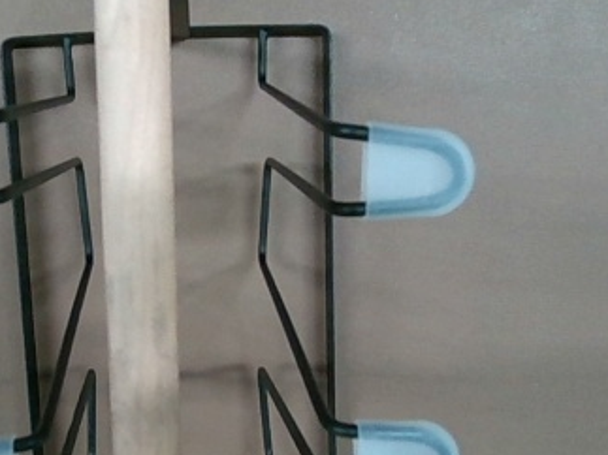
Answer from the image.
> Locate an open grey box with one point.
No open grey box visible.
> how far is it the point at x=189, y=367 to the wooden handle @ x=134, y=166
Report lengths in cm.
20.1
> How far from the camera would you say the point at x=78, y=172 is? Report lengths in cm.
29.3
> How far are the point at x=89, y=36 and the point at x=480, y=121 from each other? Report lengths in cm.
16.5
